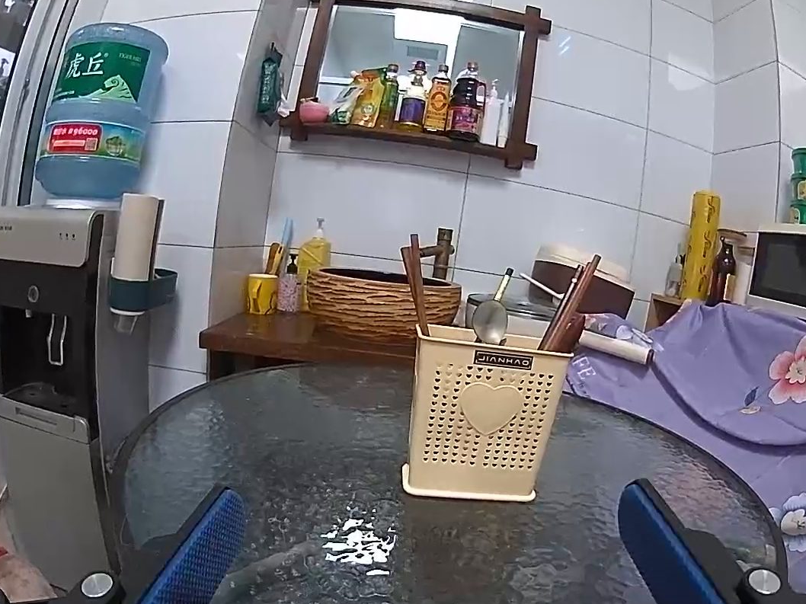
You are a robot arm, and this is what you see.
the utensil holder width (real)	134 mm
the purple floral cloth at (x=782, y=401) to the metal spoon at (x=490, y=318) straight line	779 mm
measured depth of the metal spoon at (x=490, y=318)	431 mm
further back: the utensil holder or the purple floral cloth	The purple floral cloth
